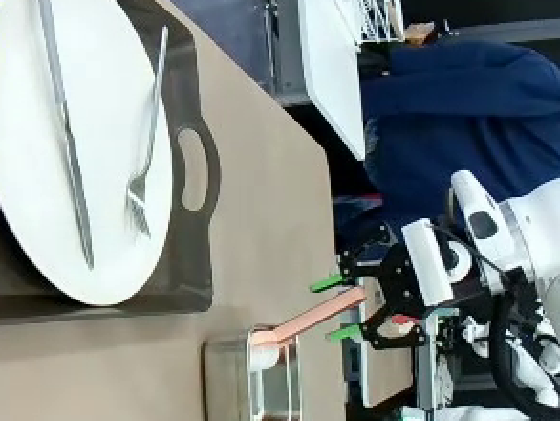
- 3D dist pixel x=236, y=129 to pixel x=159, y=224 (centimeters): 30.9
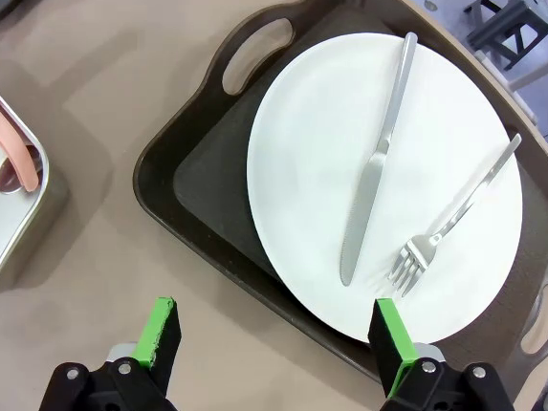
- 3D dist pixel x=165, y=78 to pixel x=56, y=397 (centimeters): 23.5
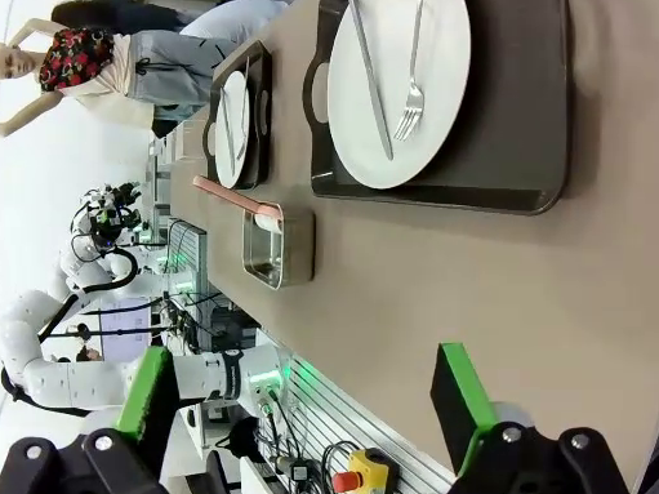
- 3D dist pixel x=390, y=247 to pixel x=448, y=474 (centimeters): 37.7
